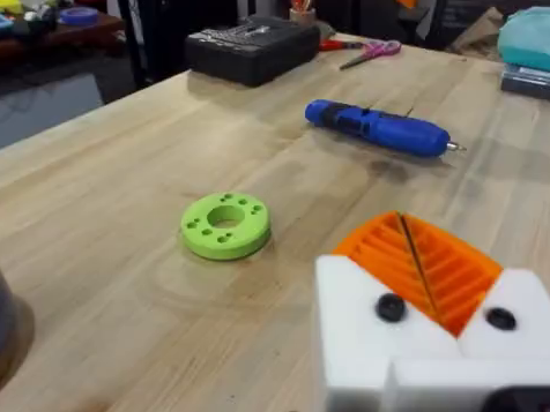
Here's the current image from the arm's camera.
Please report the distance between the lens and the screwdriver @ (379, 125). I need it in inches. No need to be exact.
Depth: 22 in.
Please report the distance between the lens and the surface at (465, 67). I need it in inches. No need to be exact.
Depth: 32 in.
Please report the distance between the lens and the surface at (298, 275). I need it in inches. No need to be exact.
Depth: 15 in.
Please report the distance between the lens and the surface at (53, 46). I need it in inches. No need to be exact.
Depth: 55 in.
